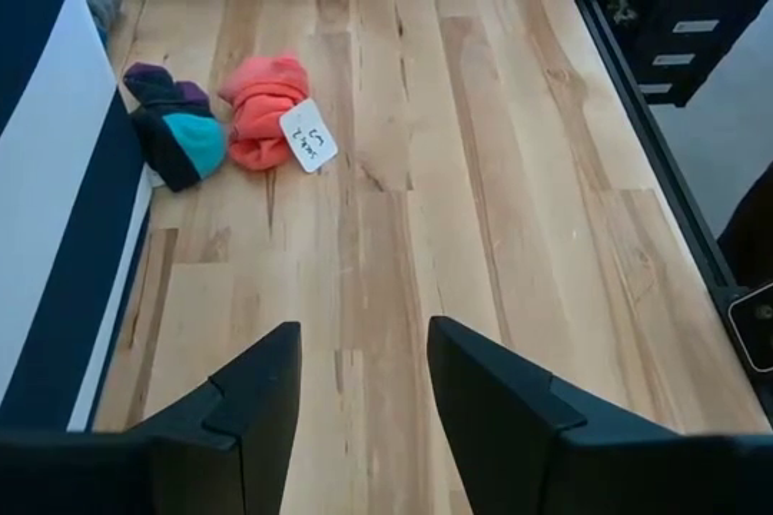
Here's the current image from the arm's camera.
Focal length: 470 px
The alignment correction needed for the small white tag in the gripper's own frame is 26 millimeters left and 22 millimeters up.
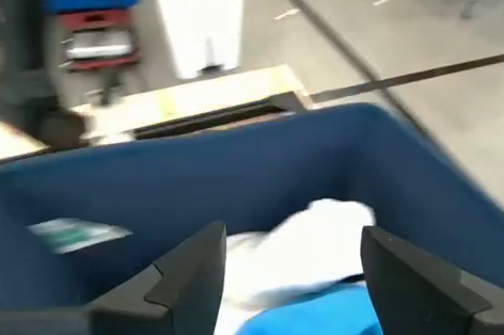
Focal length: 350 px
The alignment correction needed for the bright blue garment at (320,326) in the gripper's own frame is 21 millimeters right and 83 millimeters down.
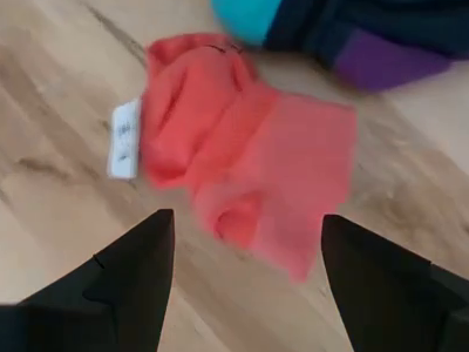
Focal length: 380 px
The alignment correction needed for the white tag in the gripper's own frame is 54 millimeters left and 4 millimeters up.
